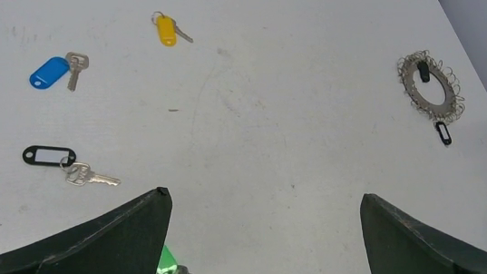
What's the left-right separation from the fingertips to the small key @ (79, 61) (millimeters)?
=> The left-right offset of the small key @ (79, 61) with respect to the end effector is 236 millimeters left.
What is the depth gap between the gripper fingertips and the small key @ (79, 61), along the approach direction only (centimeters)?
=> The forward distance from the fingertips along the gripper's axis to the small key @ (79, 61) is 27.5 centimeters.
